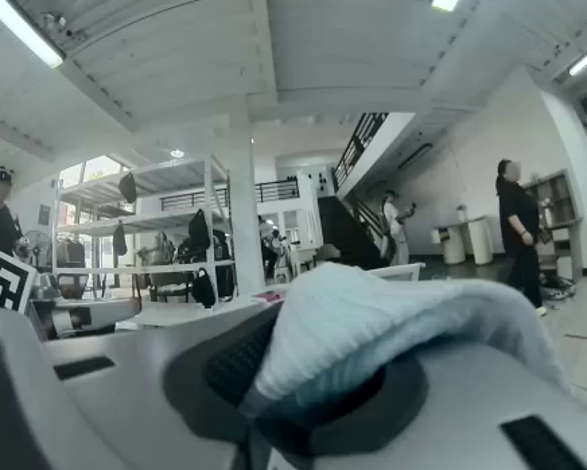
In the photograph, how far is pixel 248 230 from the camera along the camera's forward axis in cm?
189.5

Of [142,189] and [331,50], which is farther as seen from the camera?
[142,189]

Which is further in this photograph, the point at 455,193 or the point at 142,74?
the point at 455,193

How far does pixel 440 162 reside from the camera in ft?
11.169

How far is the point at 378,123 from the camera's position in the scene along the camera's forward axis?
3.691 m

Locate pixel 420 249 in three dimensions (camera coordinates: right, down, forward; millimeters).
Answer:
(3238, 465, 4693)

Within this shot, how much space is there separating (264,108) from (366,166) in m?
3.064

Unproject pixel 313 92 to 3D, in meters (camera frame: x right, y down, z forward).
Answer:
(0.221, -1.700, 2.048)

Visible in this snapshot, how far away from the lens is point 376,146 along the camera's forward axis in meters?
3.647

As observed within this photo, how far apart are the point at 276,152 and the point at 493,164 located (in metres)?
7.110

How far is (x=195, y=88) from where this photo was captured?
70.31 inches

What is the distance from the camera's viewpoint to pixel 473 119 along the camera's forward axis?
7.625ft

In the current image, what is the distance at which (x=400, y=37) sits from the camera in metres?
1.267

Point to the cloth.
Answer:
(389, 321)

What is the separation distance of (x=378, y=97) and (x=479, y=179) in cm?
232.3

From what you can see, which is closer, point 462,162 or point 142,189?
point 142,189

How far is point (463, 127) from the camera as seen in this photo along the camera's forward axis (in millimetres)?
2574

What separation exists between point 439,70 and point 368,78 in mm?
916
